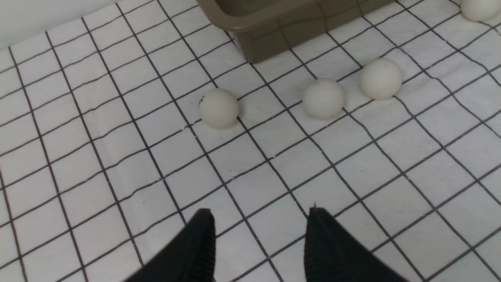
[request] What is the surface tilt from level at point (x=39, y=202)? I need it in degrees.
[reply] 0
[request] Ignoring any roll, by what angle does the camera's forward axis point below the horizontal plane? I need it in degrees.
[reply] 61
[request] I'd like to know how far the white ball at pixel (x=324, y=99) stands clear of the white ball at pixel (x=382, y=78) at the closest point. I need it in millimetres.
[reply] 26
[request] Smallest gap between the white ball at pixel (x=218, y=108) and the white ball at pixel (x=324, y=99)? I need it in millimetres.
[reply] 63
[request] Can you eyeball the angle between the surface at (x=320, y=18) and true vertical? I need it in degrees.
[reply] 14
